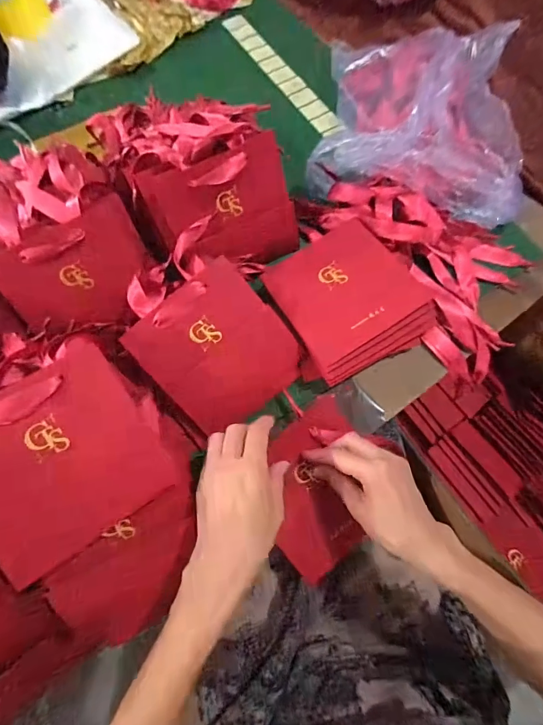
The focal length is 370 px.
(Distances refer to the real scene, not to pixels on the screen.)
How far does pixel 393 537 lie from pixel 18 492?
0.307 m

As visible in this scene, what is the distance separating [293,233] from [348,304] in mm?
110

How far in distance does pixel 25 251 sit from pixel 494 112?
57.0 cm

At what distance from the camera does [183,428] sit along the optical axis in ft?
1.268

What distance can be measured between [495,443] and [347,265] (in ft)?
1.500

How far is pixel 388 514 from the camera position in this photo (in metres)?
0.317

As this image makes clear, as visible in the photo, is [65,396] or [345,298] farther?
[345,298]

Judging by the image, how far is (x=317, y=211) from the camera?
1.569 feet

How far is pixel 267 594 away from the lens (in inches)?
16.02

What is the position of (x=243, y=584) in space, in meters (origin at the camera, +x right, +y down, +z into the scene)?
(-0.021, 0.165, 0.272)

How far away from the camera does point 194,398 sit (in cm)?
38.2

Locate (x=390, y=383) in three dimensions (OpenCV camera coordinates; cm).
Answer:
(25.0, 4.3, 77.1)

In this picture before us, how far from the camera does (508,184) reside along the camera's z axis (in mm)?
416

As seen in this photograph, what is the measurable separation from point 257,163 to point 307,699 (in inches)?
22.15

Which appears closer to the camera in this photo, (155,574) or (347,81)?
(155,574)

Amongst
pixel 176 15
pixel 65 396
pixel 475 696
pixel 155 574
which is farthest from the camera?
pixel 176 15

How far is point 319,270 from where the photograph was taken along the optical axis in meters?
0.426

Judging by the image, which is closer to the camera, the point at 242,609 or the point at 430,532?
the point at 430,532

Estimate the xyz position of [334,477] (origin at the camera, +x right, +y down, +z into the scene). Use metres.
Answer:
(0.061, 0.112, 0.356)

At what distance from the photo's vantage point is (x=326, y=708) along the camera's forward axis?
36.7cm

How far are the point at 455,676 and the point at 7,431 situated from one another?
0.518 metres

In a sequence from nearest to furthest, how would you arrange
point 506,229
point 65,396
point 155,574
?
point 65,396
point 155,574
point 506,229

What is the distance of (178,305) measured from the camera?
0.375 meters
